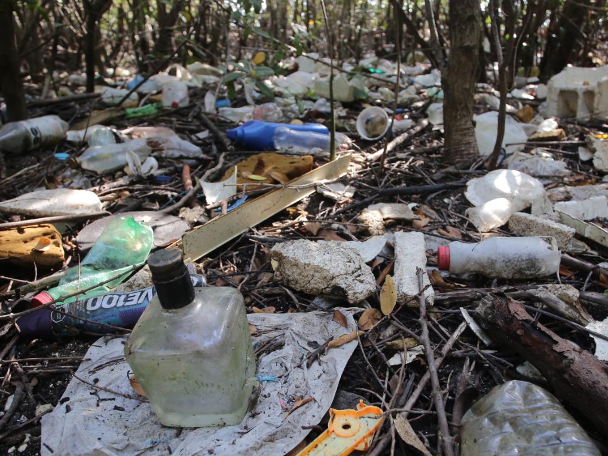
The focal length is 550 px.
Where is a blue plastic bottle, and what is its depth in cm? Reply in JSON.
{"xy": [265, 133], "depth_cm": 125.1}
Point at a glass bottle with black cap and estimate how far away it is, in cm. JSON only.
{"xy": [193, 348], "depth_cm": 52.8}
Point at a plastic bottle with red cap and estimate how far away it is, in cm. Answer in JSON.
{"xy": [502, 257], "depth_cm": 76.4}
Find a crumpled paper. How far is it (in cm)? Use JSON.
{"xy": [193, 452], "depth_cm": 53.9}
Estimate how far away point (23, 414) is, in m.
0.606
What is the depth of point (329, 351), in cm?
65.3
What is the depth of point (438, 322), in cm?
69.7
